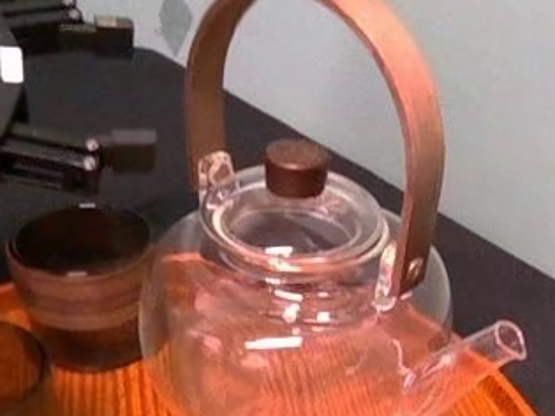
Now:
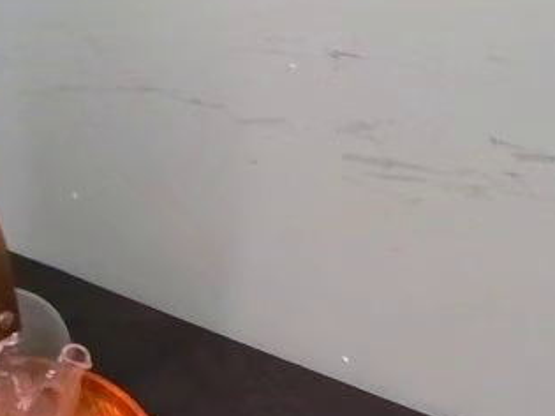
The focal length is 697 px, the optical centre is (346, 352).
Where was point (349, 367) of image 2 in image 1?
out of view
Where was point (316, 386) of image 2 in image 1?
out of view
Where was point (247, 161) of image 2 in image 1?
out of view
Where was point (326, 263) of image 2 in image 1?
out of view
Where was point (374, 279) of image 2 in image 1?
out of view
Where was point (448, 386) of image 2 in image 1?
out of view
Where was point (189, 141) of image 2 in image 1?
out of view
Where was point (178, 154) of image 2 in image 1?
out of view
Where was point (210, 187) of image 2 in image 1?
out of view
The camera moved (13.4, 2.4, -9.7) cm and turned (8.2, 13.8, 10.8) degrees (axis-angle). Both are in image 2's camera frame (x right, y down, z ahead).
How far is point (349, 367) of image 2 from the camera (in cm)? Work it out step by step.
Match in image 1: out of view, so can't triangulate
Depth ≈ 51.7 cm
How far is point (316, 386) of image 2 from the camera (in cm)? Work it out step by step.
Match in image 1: out of view, so can't triangulate
Depth ≈ 50.2 cm
